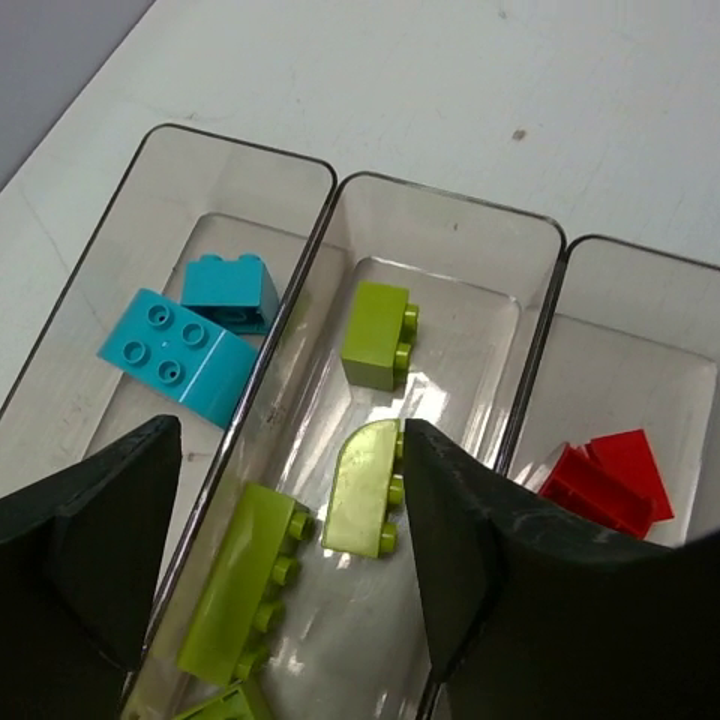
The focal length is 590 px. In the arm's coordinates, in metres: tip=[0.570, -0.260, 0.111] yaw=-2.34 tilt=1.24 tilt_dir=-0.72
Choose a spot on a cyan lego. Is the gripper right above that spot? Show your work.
Cyan lego: pixel (162, 344)
Spot straight below the gripper: (332, 486)
Gap right in the picture ≈ -0.056 m
Gap up in the picture ≈ 0.046 m
Picture right, in the arm's axes = (cos(yaw), sin(yaw)) = (cos(-2.34), sin(-2.34)) = (-0.696, -0.718)
Picture up, in the arm's axes = (-sin(yaw), cos(yaw)) = (0.718, -0.696)
Move = gap right · picture right + gap up · picture up = -0.056 · (-0.696, -0.718) + 0.046 · (0.718, -0.696) = (0.072, 0.008) m
Goal = tip + move = (0.570, -0.260) + (0.072, 0.008) = (0.642, -0.252) m
Distance to move = √(0.072² + 0.008²) = 0.072 m
Lined up (within 0.02 m)? 0.072 ≥ 0.02, so no
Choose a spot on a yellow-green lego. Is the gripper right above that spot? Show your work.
Yellow-green lego: pixel (369, 486)
Spot straight below the gripper: (332, 486)
Gap right in the picture ≈ 0.018 m
Gap up in the picture ≈ -0.005 m
Picture right, in the arm's axes = (cos(yaw), sin(yaw)) = (cos(-2.34), sin(-2.34)) = (-0.696, -0.718)
Picture up, in the arm's axes = (-sin(yaw), cos(yaw)) = (0.718, -0.696)
Move = gap right · picture right + gap up · picture up = 0.018 · (-0.696, -0.718) + (-0.005) · (0.718, -0.696) = (-0.016, -0.009) m
Goal = tip + move = (0.570, -0.260) + (-0.016, -0.009) = (0.554, -0.269) m
Distance to move = √((-0.016)² + (-0.009)²) = 0.018 m
Lined up (within 0.02 m)? 0.018 < 0.02, so yes
